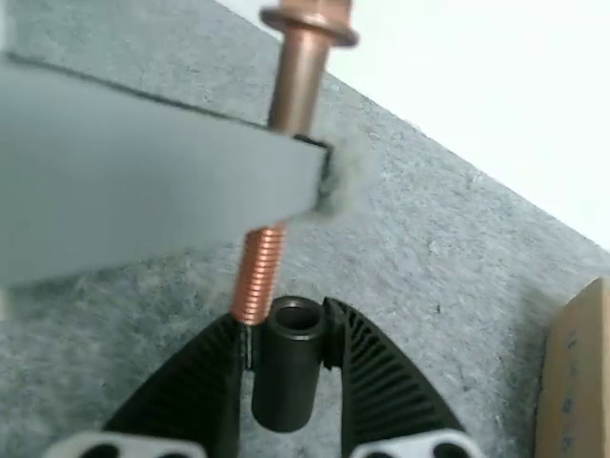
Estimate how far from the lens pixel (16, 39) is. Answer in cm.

34.3 centimetres

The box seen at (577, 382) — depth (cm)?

22.5 centimetres

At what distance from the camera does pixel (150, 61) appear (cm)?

38.3 centimetres

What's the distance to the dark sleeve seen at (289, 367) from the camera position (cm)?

11.3 centimetres

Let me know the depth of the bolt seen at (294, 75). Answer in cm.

8.8 centimetres

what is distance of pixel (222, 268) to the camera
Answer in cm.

24.5 centimetres

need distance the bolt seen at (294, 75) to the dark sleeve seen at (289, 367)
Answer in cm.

7.2 centimetres

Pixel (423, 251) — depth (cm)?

31.6 centimetres

